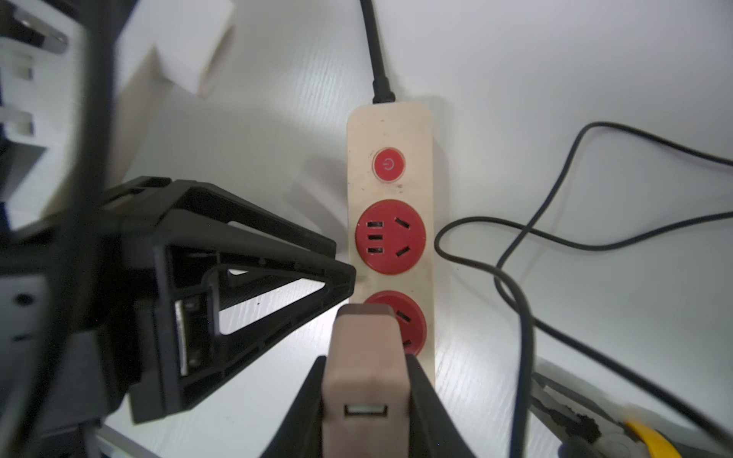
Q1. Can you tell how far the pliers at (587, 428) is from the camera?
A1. 13.4 cm

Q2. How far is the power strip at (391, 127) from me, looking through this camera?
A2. 14.0 cm

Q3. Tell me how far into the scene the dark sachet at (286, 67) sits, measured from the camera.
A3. no dark sachet visible

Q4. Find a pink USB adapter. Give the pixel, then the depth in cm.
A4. (364, 341), 8.6 cm

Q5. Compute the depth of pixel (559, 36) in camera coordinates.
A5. 15.3 cm

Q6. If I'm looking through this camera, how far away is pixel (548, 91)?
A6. 15.4 cm

